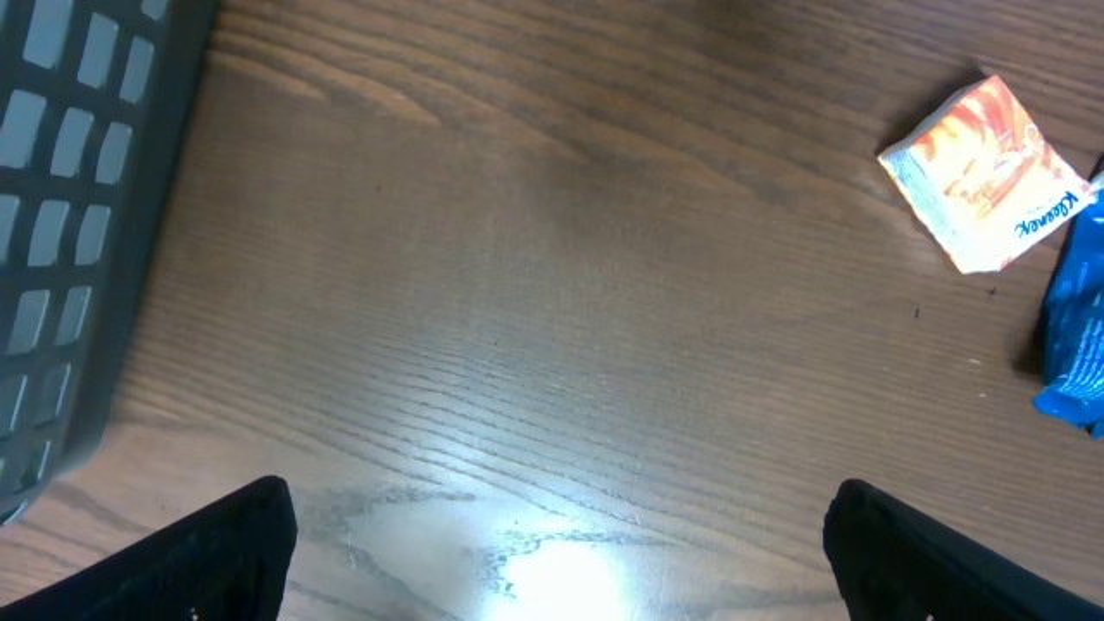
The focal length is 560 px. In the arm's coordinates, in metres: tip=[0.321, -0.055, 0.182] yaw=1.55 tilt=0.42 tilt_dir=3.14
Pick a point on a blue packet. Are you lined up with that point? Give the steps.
Blue packet: at (1072, 399)
Going straight down, the gripper lands at: (557, 362)
Offset right in the picture ≈ 0.255 m
Offset up in the picture ≈ -0.014 m
Picture right, in the arm's axes = (cos(yaw), sin(yaw)) = (cos(1.55), sin(1.55)) = (0.021, 1.000)
Picture up, in the arm's axes = (-sin(yaw), cos(yaw)) = (-1.000, 0.021)
Move = offset right × picture right + offset up × picture up = 0.255 × (0.021, 1.000) + (-0.014) × (-1.000, 0.021) = (0.019, 0.255) m
New position = tip + move = (0.321, -0.055) + (0.019, 0.255) = (0.340, 0.200) m
Length of the move = √(0.019² + 0.255²) = 0.256 m
Lined up (within 0.02 m)? 0.256 ≥ 0.02, so no
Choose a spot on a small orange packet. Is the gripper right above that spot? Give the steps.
Small orange packet: at (987, 181)
Going straight down, the gripper lands at: (557, 362)
Offset right in the picture ≈ 0.193 m
Offset up in the picture ≈ 0.088 m
Picture right, in the arm's axes = (cos(yaw), sin(yaw)) = (cos(1.55), sin(1.55)) = (0.021, 1.000)
Picture up, in the arm's axes = (-sin(yaw), cos(yaw)) = (-1.000, 0.021)
Move = offset right × picture right + offset up × picture up = 0.193 × (0.021, 1.000) + 0.088 × (-1.000, 0.021) = (-0.084, 0.195) m
New position = tip + move = (0.321, -0.055) + (-0.084, 0.195) = (0.237, 0.140) m
Length of the move = √((-0.084)² + 0.195²) = 0.212 m
Lined up (within 0.02 m)? 0.212 ≥ 0.02, so no
